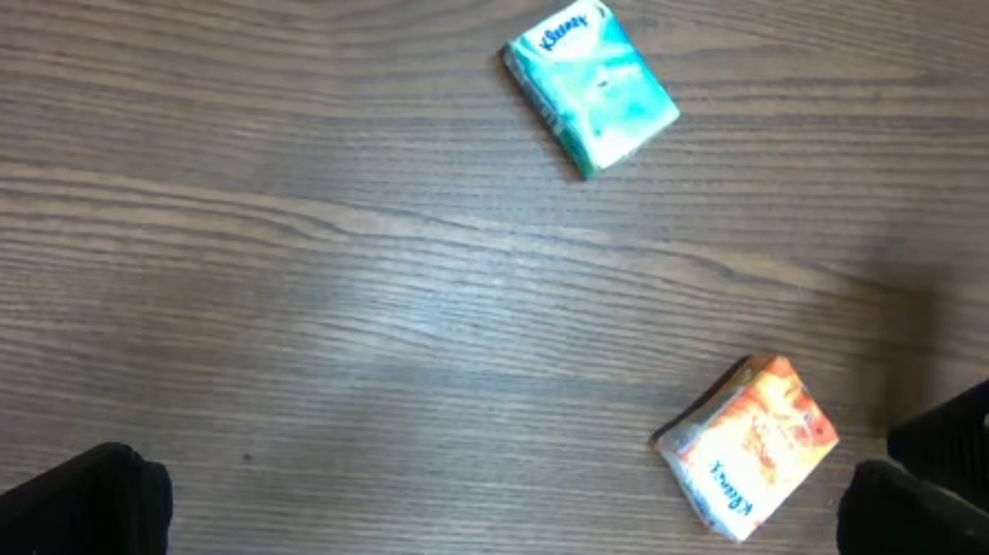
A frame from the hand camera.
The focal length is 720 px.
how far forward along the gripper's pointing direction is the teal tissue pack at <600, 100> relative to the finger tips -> 0.26 meters ahead.
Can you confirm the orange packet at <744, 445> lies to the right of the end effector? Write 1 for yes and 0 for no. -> 1
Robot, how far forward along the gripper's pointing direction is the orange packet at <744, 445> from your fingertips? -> I'd say 0.18 meters.
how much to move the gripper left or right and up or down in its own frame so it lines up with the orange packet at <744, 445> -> Shift 0.11 meters right and 0.16 meters down.
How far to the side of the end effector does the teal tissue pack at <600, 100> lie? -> About 0.05 meters right, I think.
